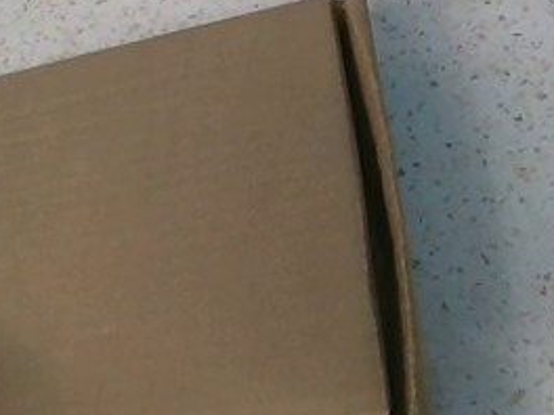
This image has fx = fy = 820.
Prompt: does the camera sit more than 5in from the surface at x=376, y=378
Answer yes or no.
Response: Yes

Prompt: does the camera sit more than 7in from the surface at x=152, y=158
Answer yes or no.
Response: Yes

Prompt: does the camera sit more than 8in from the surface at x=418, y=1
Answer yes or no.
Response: Yes

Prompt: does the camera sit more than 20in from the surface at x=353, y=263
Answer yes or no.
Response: No

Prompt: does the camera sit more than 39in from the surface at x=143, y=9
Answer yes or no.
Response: No

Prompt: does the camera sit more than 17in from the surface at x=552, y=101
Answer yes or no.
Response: No

